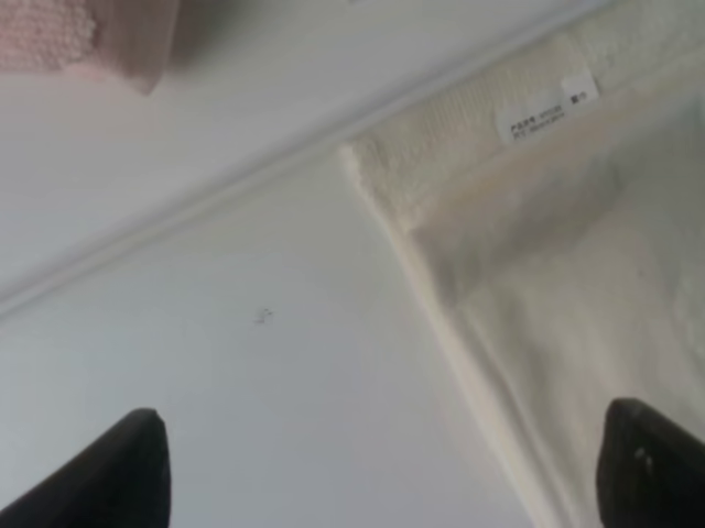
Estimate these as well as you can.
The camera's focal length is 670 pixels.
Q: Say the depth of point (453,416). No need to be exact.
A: About 19 cm
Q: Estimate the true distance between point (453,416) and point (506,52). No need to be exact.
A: About 10 cm
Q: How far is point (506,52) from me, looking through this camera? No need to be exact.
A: About 18 cm
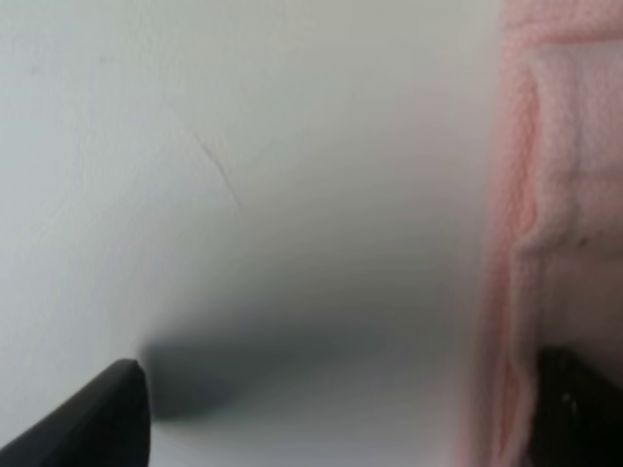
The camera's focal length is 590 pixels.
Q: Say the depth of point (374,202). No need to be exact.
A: About 10 cm
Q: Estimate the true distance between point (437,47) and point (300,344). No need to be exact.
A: About 6 cm
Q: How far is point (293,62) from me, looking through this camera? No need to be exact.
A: About 10 cm
